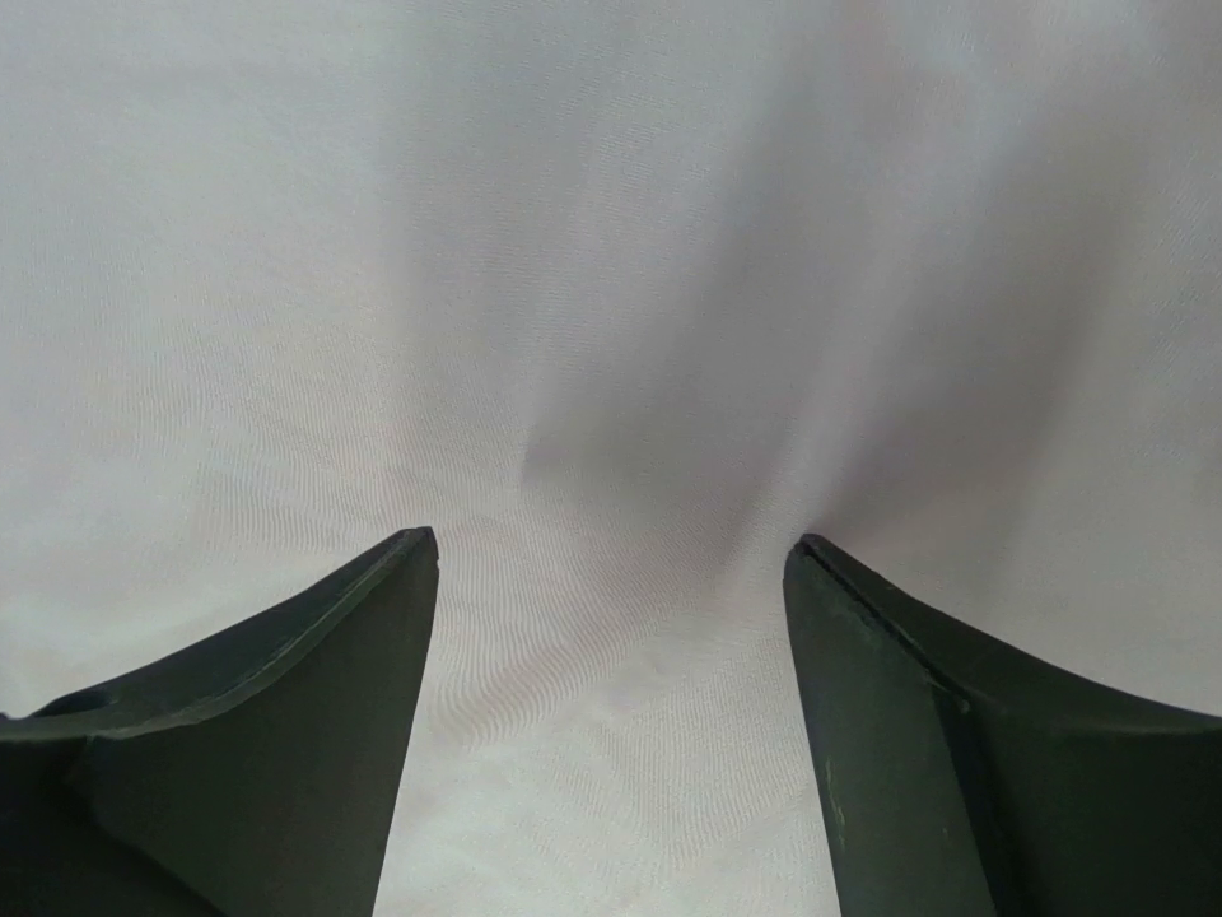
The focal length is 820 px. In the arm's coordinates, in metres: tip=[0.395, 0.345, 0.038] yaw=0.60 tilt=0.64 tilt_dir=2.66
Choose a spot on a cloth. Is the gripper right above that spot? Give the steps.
Cloth: pixel (639, 284)
Where the gripper would land: (641, 507)
Error right in the image ≈ 0.000 m
Error up in the image ≈ 0.045 m
Image right, in the arm's axes = (cos(yaw), sin(yaw)) = (cos(0.60), sin(0.60)) = (0.825, 0.565)
Image up, in the arm's axes = (-sin(yaw), cos(yaw)) = (-0.565, 0.825)
Move = error right × image right + error up × image up = 0.000 × (0.825, 0.565) + 0.045 × (-0.565, 0.825) = (-0.025, 0.037) m
Goal = tip + move = (0.395, 0.345) + (-0.025, 0.037) = (0.370, 0.382) m
Distance to move = √((-0.025)² + 0.037²) = 0.045 m
Lined up (within 0.02 m)? 0.045 ≥ 0.02, so no
